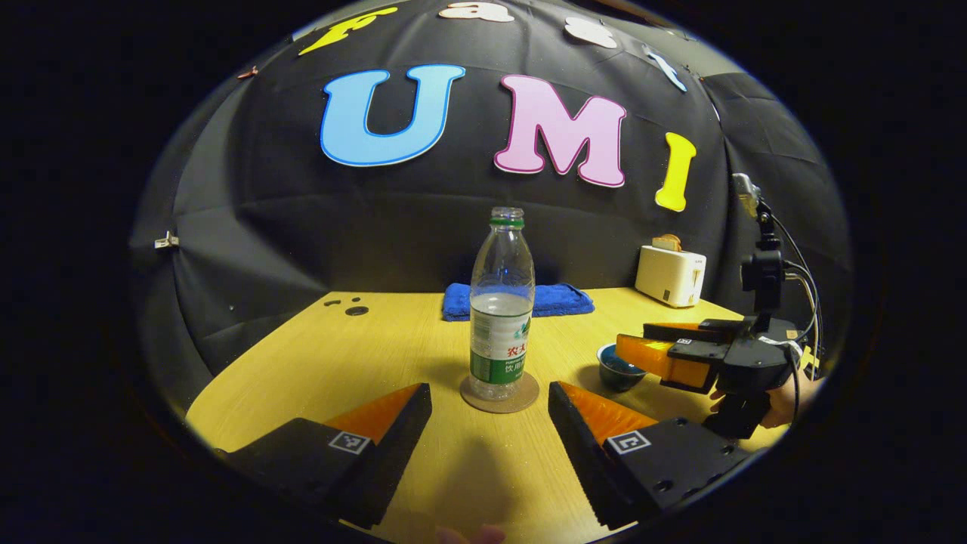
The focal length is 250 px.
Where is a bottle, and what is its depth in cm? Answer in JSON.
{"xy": [502, 282], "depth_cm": 20.0}
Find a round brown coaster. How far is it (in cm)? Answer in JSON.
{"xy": [498, 406], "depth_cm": 23.6}
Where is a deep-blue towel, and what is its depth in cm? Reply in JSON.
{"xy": [562, 299], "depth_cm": 52.9}
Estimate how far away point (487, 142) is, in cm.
43.8
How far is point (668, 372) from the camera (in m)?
0.16
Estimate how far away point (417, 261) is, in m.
0.54
